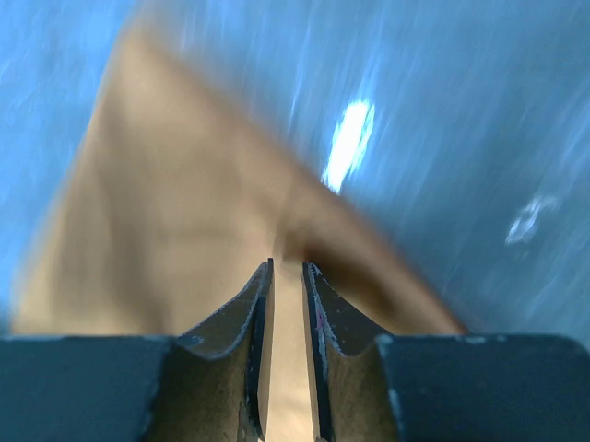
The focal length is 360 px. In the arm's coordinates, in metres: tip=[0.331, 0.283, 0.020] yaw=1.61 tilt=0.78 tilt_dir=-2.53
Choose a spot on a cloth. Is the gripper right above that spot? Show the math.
Cloth: at (181, 197)
Where the gripper would land: (295, 267)
Gap right in the picture ≈ -0.063 m
Gap up in the picture ≈ 0.025 m
Picture right, in the arm's axes = (cos(yaw), sin(yaw)) = (cos(1.61), sin(1.61)) = (-0.039, 0.999)
Picture up, in the arm's axes = (-sin(yaw), cos(yaw)) = (-0.999, -0.039)
Move = gap right * picture right + gap up * picture up = -0.063 * (-0.039, 0.999) + 0.025 * (-0.999, -0.039) = (-0.023, -0.064) m
Goal = tip + move = (0.331, 0.283) + (-0.023, -0.064) = (0.308, 0.219) m
Distance to move = sqrt((-0.023)^2 + (-0.064)^2) = 0.068 m
Lined up (within 0.02 m)? 0.068 >= 0.02, so no
